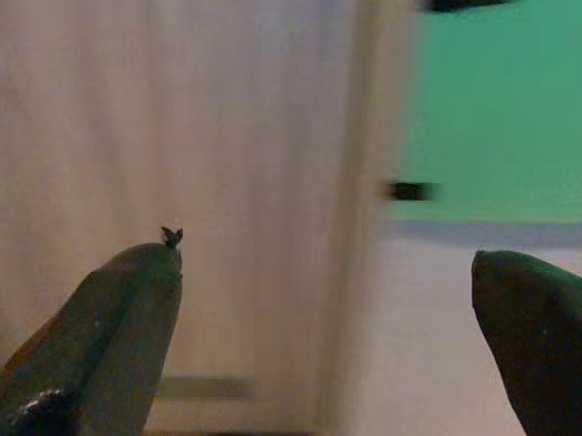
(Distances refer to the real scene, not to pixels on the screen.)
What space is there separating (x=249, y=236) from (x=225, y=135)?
154mm

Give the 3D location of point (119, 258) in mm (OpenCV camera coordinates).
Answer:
(-32, 8, 85)

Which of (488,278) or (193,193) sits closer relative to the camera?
(488,278)

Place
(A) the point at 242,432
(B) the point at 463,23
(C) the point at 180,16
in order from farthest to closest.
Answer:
(A) the point at 242,432, (C) the point at 180,16, (B) the point at 463,23

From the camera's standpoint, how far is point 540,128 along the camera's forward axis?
37.6cm

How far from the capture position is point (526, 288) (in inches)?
3.20

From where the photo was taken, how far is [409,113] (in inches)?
14.60

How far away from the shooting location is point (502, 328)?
0.293 ft

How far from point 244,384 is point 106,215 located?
0.393 meters

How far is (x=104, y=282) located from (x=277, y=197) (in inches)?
21.26

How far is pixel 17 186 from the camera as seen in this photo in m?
0.596

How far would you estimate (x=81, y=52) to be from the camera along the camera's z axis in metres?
0.509

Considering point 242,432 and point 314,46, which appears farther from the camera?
point 242,432

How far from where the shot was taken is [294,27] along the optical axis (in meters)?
0.502

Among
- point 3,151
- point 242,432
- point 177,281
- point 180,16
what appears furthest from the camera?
point 242,432

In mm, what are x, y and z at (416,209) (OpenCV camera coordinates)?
(115, -8, 417)

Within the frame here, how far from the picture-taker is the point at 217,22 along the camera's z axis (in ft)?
1.626

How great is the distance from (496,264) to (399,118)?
0.981ft

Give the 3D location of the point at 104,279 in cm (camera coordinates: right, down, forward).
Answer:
(-3.1, 1.0, 7.6)

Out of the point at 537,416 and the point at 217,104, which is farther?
the point at 217,104

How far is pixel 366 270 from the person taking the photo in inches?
18.45

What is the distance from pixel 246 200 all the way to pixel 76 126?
228mm
